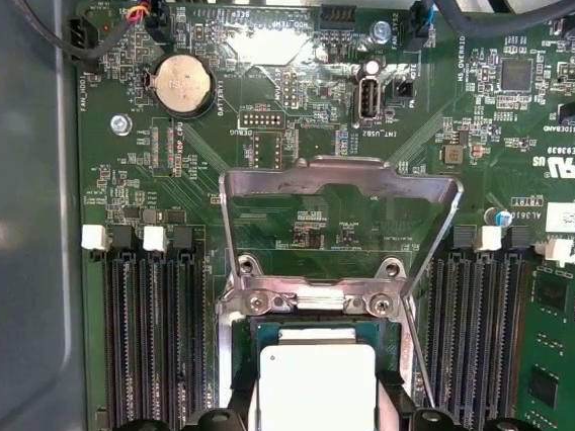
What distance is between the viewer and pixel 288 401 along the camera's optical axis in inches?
5.82

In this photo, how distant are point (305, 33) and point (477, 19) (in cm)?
5.9

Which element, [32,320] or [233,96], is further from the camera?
[233,96]

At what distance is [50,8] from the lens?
0.137 metres

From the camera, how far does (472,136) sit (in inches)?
5.92

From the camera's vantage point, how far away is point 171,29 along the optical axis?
0.149 m

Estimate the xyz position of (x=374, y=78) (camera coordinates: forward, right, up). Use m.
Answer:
(0.136, 0.029, 0.046)

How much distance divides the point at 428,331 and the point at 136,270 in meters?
0.114

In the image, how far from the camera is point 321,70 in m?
0.149

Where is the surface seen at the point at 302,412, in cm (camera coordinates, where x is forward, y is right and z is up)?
(14.9, 0.6, -7.4)

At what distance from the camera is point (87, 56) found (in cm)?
13.3

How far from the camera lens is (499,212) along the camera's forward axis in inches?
5.68

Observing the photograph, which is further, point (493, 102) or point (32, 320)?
point (493, 102)

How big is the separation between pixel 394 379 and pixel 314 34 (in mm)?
130

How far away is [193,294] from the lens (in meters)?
0.152

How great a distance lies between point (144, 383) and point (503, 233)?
14.5 cm
